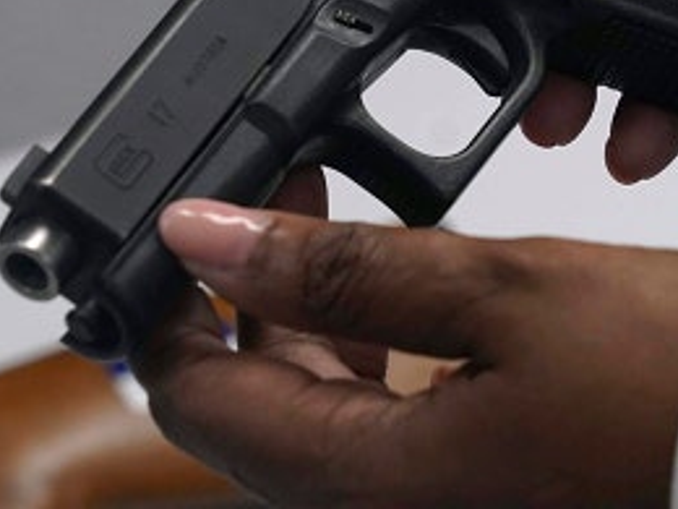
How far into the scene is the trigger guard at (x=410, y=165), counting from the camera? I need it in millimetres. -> approximately 761 millimeters
